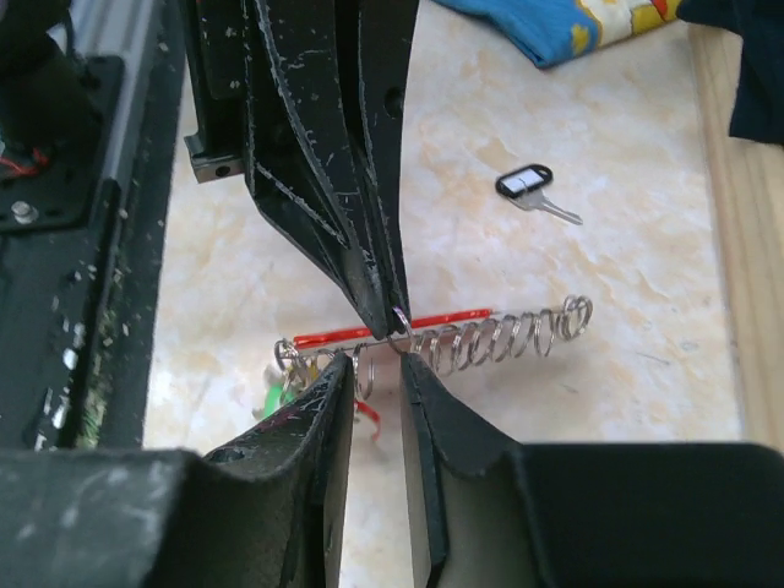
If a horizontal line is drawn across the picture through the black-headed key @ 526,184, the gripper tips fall below it.
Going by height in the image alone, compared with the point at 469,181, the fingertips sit lower.
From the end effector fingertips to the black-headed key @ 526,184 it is 239 millimetres.
